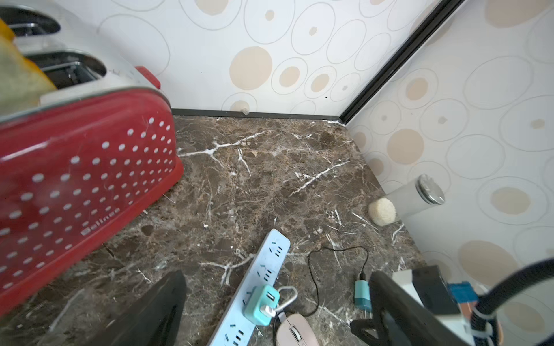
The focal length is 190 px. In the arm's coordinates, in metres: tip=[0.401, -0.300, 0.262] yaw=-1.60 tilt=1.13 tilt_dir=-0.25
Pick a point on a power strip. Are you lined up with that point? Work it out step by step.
Power strip: at (233, 332)
Spot straight below the gripper: (201, 306)
Gap right in the picture ≈ 0.044 m
Gap up in the picture ≈ -0.027 m
Picture right, in the arm's axes = (cos(yaw), sin(yaw)) = (cos(-1.60), sin(-1.60)) = (-0.029, -1.000)
Picture up, in the arm's axes = (-sin(yaw), cos(yaw)) = (1.000, -0.029)
Move = gap right × picture right + gap up × picture up = 0.044 × (-0.029, -1.000) + (-0.027) × (1.000, -0.029) = (-0.028, -0.043) m
Target = tip + move = (0.401, -0.300) + (-0.028, -0.043) = (0.373, -0.343) m
Distance to move = √((-0.028)² + (-0.043)²) = 0.051 m
Lined up (within 0.02 m)? 0.051 ≥ 0.02, so no
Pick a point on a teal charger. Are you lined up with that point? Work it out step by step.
Teal charger: at (264, 296)
Spot straight below the gripper: (201, 306)
Gap right in the picture ≈ 0.068 m
Gap up in the picture ≈ 0.010 m
Picture right, in the arm's axes = (cos(yaw), sin(yaw)) = (cos(-1.60), sin(-1.60)) = (-0.029, -1.000)
Picture up, in the arm's axes = (-sin(yaw), cos(yaw)) = (1.000, -0.029)
Move = gap right × picture right + gap up × picture up = 0.068 × (-0.029, -1.000) + 0.010 × (1.000, -0.029) = (0.008, -0.068) m
Target = tip + move = (0.401, -0.300) + (0.008, -0.068) = (0.409, -0.368) m
Distance to move = √(0.008² + (-0.068)²) = 0.068 m
Lined up (within 0.02 m)? 0.068 ≥ 0.02, so no
